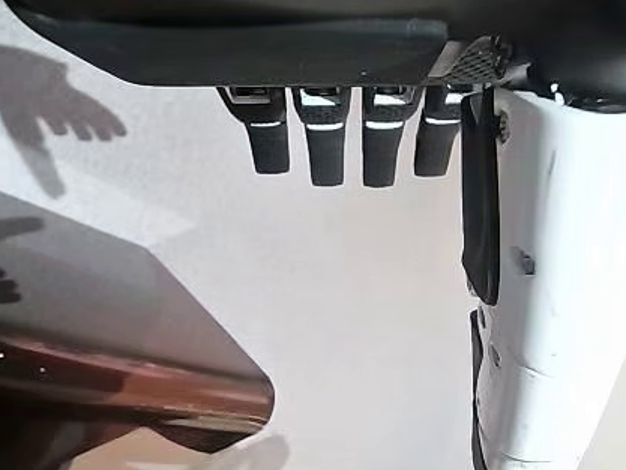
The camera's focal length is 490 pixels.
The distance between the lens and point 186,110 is 73.5 centimeters.
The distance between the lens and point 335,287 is 103.1 centimeters.
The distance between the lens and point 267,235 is 88.5 centimeters.
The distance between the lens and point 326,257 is 99.6 centimeters.
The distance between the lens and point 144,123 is 70.1 centimeters.
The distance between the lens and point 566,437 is 9.1 centimeters.
